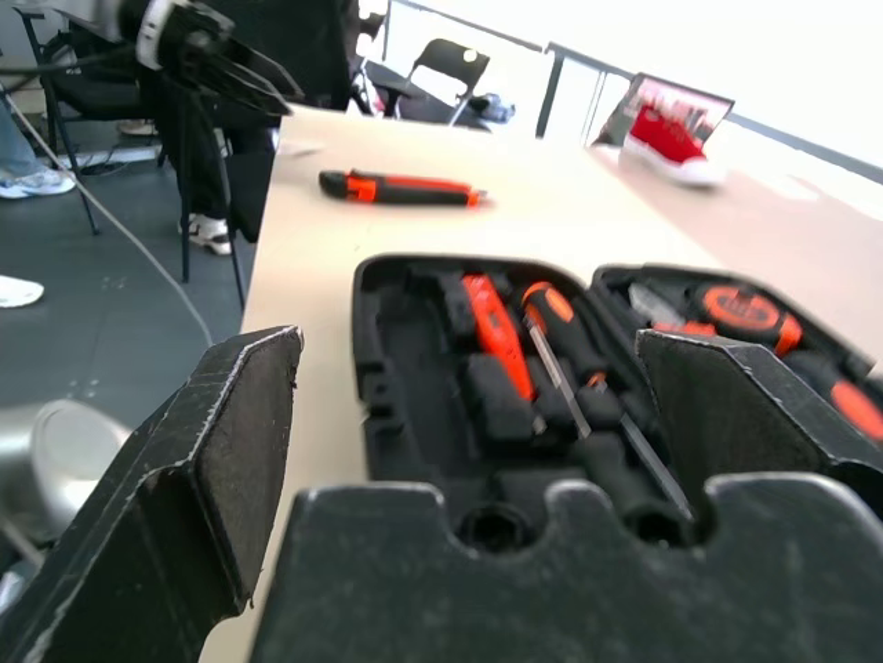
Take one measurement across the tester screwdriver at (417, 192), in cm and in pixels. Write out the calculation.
Real span: about 14.7 cm
Opposite edges: (319, 182), (483, 199)
Apparent span = sqrt((483 - 319)^2 + (199 - 182)^2) = 165 px
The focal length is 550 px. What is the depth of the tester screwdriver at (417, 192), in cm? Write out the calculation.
Depth = focal length * real span / apparent span = 550 * 14.7 / 165 = 49.0 cm
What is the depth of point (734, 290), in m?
0.363
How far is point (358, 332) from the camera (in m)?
0.254
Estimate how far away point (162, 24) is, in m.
0.404
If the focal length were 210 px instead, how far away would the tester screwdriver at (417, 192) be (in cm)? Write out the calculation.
Depth = focal length * real span / apparent span = 210 * 14.7 / 165 = 18.7 cm
